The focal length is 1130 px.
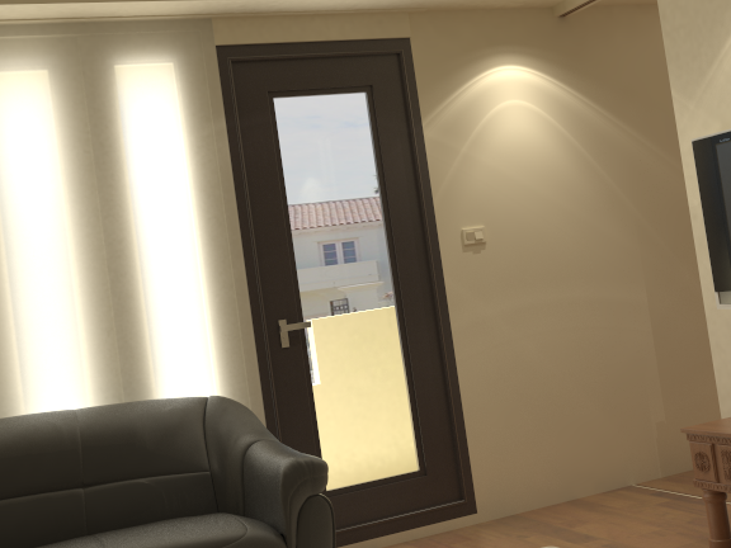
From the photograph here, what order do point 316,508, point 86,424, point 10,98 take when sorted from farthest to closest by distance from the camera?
point 10,98, point 86,424, point 316,508

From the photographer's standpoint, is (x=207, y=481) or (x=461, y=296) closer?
(x=207, y=481)

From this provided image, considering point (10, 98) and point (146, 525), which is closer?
point (146, 525)

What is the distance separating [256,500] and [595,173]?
2.68 m

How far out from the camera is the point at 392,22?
562 centimetres

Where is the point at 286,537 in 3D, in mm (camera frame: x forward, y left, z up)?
(4209, 288, -965)

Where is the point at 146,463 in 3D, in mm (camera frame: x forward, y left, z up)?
(4630, 877, -761)

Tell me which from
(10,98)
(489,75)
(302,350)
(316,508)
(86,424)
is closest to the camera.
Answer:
(316,508)

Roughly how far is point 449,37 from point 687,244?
5.87 feet

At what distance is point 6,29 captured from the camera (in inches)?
195

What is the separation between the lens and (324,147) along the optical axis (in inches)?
217

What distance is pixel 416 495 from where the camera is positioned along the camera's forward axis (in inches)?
219

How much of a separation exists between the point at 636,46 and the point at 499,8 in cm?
88

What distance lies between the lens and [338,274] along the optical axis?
5.51 metres

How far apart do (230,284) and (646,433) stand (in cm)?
242

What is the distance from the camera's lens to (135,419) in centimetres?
470

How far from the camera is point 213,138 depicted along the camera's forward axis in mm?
5248

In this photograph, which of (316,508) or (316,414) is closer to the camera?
(316,508)

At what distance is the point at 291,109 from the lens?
5473mm

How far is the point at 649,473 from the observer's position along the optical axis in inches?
237

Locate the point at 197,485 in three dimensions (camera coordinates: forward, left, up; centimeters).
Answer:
(468, 68, -86)

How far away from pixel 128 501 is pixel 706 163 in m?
2.79

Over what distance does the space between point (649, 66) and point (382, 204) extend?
1.82 meters
